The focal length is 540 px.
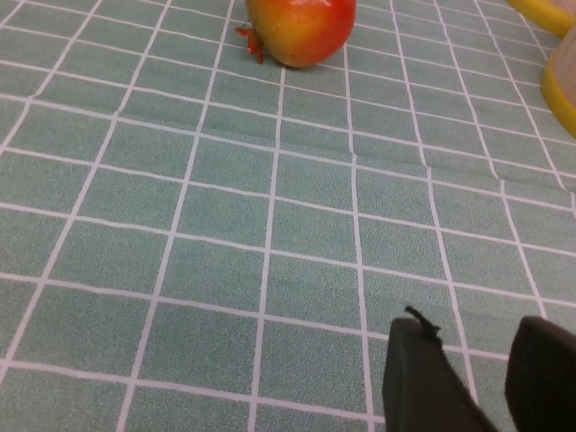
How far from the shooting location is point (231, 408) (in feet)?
0.693

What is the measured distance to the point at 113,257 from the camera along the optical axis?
247mm

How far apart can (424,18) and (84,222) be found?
39.4 cm

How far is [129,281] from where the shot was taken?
0.789 feet

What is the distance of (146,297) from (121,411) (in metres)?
0.052

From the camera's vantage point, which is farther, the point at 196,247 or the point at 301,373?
the point at 196,247

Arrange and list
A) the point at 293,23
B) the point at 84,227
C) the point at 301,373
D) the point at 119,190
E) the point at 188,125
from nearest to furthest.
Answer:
the point at 301,373 < the point at 84,227 < the point at 119,190 < the point at 188,125 < the point at 293,23

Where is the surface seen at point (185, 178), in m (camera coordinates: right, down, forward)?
(-0.056, -0.021, 0.295)

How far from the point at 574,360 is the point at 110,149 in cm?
25.6

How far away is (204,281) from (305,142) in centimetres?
13.1

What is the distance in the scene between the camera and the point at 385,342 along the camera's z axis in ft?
0.823

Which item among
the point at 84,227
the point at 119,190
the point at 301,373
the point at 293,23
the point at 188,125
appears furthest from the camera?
the point at 293,23

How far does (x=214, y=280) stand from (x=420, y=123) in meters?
0.211

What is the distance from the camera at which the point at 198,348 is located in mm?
225

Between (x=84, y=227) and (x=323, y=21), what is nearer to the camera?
(x=84, y=227)

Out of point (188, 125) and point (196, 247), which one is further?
point (188, 125)

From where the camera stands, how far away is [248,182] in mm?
305

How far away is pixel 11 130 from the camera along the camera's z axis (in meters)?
0.289

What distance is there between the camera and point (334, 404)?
0.732ft

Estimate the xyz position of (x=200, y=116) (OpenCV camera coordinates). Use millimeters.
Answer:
(-55, -63, 337)

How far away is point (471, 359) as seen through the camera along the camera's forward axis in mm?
256

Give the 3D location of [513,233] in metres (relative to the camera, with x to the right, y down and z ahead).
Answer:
(0.132, 0.010, 0.327)

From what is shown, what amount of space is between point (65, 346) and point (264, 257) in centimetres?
10.1
